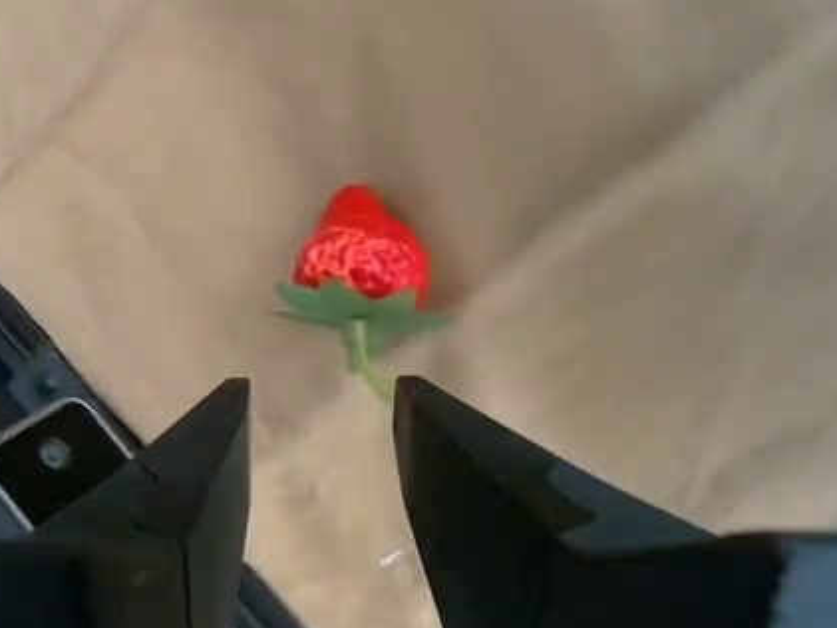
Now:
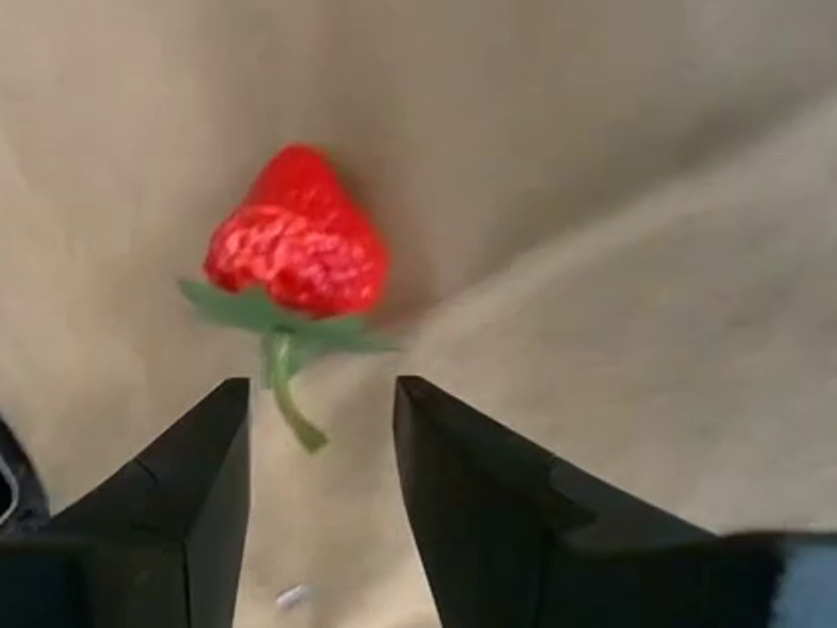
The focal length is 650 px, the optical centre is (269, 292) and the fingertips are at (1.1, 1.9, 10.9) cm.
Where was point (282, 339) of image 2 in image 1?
[358, 325]
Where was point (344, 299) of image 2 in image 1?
[401, 282]
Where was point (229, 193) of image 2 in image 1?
[302, 230]
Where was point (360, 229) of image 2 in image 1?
[405, 234]
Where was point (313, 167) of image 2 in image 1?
[364, 198]
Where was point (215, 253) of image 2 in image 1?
[301, 265]
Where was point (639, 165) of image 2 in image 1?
[610, 158]
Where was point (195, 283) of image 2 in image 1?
[287, 287]
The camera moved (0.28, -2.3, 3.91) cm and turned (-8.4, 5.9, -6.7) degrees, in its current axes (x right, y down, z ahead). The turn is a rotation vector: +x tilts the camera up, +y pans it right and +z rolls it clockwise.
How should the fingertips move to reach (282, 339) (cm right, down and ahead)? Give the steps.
Same point in image 1: (358, 325)
Lens distortion: small
Corrected for the turn = (358, 325) rotated by (8.4, -5.9, 6.7) degrees = (292, 236)
Disparity in y = 236 - 339 = -103 px
Pixels from centre = 236 - 292 = -56 px
Depth = (focal length * move down - pixels from centre * move ahead) / disparity = (650 * (-2.3) - (-56) * 3.91) / (-103) = (-1495 - (-218.96)) / (-103) = -1276.04 / (-103) = 12.4 cm
Right of the camera = (x - centre x) * depth / focal length = (282 - 269) * 12.4 / 650 = 0.2 cm
Down from the camera = (y - centre y) * depth / focal length = (339 - 292) * 12.4 / 650 = 0.9 cm
From the fingertips = (right, down, depth) - fingertips = (0.2, 0.9, 12.4) - (1.1, 1.9, 10.9) = (-0.9, -1.0, 1.5) cm
Between the fingers? no
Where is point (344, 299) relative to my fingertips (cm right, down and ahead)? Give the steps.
Same point in image 1: (401, 282)
Lens distortion: small
Corrected for the turn = (401, 282) rotated by (8.4, -5.9, 6.7) degrees = (339, 198)
Disparity in y = 198 - 299 = -101 px
Pixels from centre = 198 - 292 = -94 px
Depth = (focal length * move down - pixels from centre * move ahead) / disparity = (650 * (-2.3) - (-94) * 3.91) / (-101) = (-1495 - (-367.54)) / (-101) = -1127.46 / (-101) = 11.2 cm
Right of the camera = (x - centre x) * depth / focal length = (344 - 269) * 11.2 / 650 = 1.3 cm
Down from the camera = (y - centre y) * depth / focal length = (299 - 292) * 11.2 / 650 = 0.1 cm
From the fingertips = (right, down, depth) - fingertips = (1.3, 0.1, 11.2) - (1.1, 1.9, 10.9) = (0.2, -1.8, 0.3) cm
Between the fingers? maybe
